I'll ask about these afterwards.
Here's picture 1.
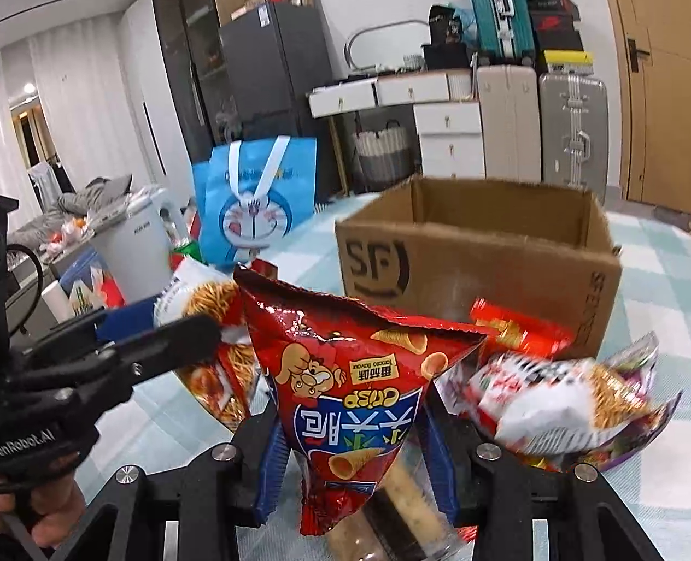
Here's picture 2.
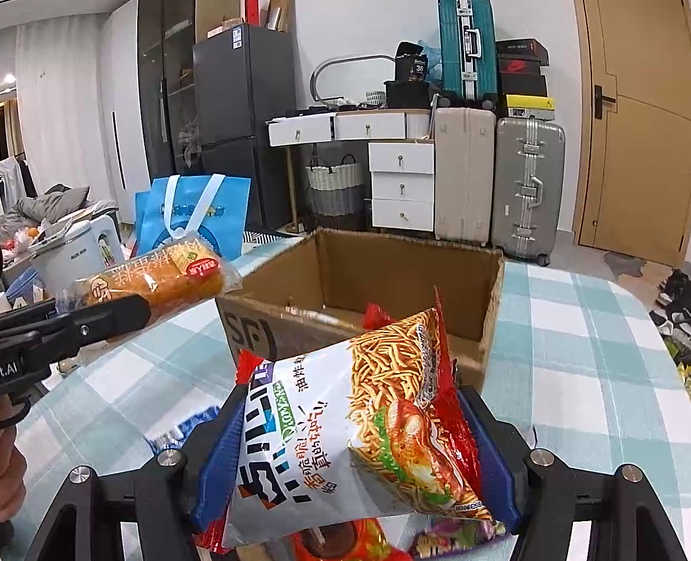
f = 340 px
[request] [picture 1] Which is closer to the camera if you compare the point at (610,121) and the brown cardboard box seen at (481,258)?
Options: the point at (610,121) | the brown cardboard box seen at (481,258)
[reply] the brown cardboard box seen at (481,258)
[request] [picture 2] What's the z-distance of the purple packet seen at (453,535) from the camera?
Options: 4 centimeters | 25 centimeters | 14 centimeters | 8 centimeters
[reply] 14 centimeters
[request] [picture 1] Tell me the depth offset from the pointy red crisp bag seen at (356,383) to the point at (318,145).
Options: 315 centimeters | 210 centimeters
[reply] 210 centimeters
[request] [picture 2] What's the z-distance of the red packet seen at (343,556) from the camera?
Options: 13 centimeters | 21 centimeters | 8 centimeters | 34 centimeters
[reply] 13 centimeters
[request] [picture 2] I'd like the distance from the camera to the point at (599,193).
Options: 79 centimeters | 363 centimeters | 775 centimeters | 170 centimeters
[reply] 170 centimeters
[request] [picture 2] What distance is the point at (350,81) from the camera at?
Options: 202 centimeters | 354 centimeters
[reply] 202 centimeters
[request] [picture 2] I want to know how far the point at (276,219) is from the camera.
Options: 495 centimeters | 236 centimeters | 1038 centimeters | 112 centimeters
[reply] 236 centimeters
